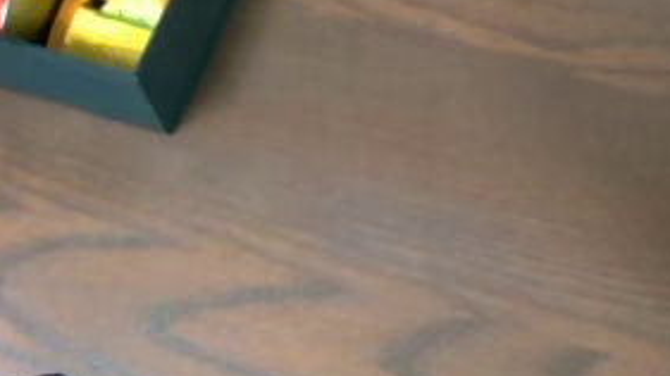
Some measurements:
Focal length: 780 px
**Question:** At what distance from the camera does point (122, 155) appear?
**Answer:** approx. 491 mm

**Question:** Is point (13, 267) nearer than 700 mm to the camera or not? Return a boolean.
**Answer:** true

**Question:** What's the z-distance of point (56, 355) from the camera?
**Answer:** approx. 452 mm

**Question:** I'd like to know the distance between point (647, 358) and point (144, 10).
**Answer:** approx. 366 mm

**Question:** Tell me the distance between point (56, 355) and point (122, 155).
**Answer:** approx. 120 mm

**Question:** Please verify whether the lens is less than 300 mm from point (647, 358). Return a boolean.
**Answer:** false

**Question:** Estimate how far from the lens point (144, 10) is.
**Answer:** approx. 482 mm

